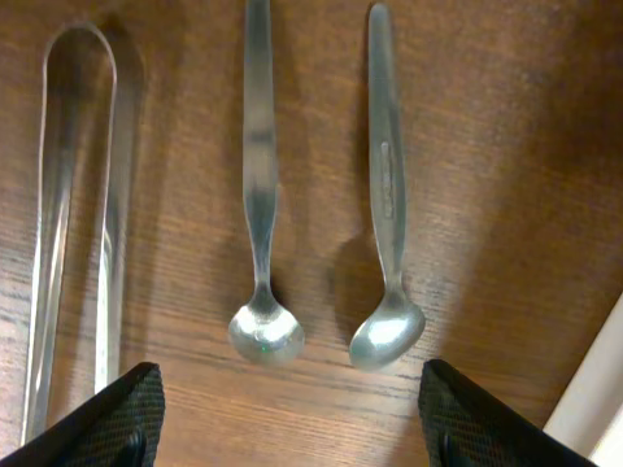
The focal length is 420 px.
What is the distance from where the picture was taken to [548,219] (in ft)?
0.497

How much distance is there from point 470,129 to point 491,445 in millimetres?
103

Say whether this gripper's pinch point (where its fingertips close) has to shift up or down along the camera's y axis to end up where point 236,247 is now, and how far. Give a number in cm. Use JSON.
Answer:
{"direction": "up", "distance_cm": 2.9}

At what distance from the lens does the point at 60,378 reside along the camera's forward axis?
171 mm

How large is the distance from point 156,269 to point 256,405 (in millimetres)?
73

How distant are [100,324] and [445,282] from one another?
13.4 cm

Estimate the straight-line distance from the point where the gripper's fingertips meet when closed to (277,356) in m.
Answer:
0.069

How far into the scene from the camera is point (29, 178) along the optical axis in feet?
0.464

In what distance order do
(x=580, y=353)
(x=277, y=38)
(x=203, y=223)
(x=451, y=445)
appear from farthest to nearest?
(x=580, y=353) > (x=203, y=223) > (x=277, y=38) > (x=451, y=445)

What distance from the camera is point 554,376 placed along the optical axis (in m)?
0.175

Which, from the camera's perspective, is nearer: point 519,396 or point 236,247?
point 236,247

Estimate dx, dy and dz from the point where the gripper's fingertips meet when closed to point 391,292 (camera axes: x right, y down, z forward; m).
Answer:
(0.032, -0.013, 0.052)

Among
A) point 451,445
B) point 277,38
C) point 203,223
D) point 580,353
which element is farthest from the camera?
point 580,353

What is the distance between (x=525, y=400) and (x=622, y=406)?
0.201ft

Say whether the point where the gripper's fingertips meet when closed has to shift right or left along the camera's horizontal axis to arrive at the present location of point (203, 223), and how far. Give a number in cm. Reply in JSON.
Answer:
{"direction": "left", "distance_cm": 3.4}

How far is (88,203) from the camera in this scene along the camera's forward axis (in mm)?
145

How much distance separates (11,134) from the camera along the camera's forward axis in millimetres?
136

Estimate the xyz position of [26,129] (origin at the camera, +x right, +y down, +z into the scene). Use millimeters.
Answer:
(-95, -35, 136)

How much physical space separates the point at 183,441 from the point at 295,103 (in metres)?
0.153

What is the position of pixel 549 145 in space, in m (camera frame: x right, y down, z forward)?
(0.079, -0.029, 0.142)

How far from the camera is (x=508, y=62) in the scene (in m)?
0.133

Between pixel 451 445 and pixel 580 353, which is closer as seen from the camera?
pixel 451 445

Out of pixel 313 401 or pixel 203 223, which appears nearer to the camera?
pixel 203 223

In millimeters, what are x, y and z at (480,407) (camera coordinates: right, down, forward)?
(28, 29, 70)

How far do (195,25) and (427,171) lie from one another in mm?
88

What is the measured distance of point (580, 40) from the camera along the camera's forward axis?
13.1cm

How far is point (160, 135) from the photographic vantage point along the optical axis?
0.138 metres
